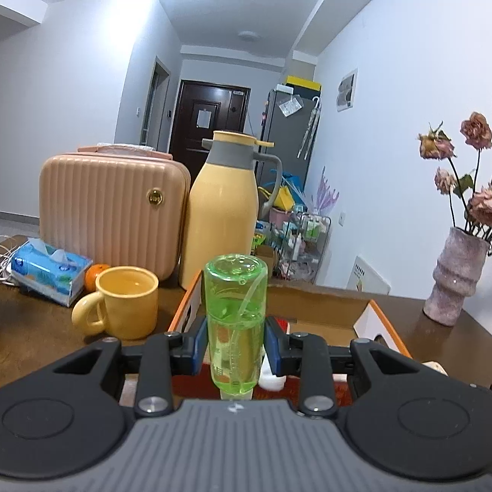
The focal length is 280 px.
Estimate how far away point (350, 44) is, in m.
1.854
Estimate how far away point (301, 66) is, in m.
3.063
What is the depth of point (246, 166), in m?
0.498
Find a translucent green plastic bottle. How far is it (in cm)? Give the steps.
Location: (234, 279)
Opposite edges: (207, 326), (263, 326)
Span in the image = 263 − 207 = 56 px
Actual span ≈ 2.6 cm
Distance from the camera = focal length × actual span / span in the image = 280 × 2.6 / 56 = 13.0 cm
